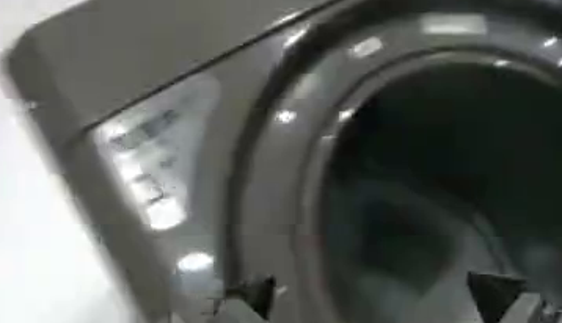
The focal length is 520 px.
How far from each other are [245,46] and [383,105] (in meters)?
0.154

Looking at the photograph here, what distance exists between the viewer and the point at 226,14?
0.555 metres

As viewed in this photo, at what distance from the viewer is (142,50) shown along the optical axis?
21.06 inches

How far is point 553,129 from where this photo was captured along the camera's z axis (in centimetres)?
54.2

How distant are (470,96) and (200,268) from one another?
33.0cm

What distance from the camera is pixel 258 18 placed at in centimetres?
55.4

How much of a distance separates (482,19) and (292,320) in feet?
1.288

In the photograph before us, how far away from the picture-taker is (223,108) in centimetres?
50.8

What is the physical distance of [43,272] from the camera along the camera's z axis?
44.67 inches

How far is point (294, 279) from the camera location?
44.2 centimetres

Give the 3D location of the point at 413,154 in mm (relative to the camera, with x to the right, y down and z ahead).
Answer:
(145, -8, 550)

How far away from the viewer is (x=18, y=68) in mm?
537

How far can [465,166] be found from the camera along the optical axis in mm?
558

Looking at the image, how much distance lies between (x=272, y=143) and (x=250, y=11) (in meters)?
0.156

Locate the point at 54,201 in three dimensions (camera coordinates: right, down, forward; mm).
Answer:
(-487, 88, 1203)

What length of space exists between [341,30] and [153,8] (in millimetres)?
195

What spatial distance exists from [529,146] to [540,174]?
3.5cm

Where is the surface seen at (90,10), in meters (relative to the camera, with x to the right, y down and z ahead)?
(-0.189, -0.153, 0.554)
